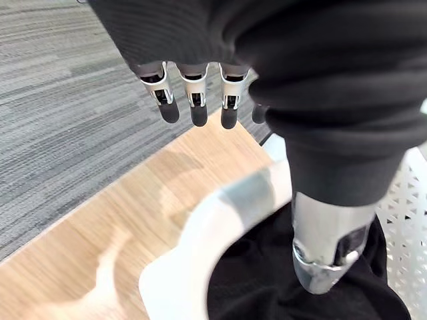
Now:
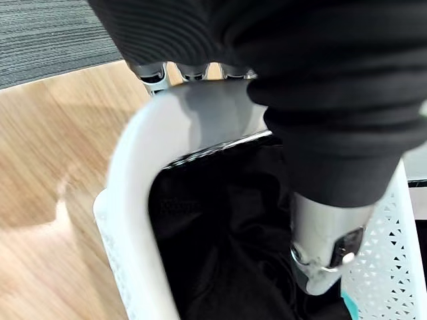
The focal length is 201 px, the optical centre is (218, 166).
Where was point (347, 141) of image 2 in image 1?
on the gripper
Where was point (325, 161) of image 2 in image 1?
on the gripper
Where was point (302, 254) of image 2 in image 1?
on the gripper
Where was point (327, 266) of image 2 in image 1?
on the gripper
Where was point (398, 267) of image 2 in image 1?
out of view
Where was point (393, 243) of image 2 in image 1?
out of view
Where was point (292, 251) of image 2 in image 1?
on the gripper
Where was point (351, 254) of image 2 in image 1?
on the gripper
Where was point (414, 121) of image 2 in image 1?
on the gripper
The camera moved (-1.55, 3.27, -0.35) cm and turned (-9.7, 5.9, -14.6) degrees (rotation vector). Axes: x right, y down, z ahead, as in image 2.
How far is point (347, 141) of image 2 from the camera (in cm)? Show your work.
Match in image 1: it moves with the camera, so can't triangulate
Depth by eye ≈ 4.6 cm
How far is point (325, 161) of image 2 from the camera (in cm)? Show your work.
Match in image 1: it moves with the camera, so can't triangulate
Depth by eye ≈ 5.3 cm
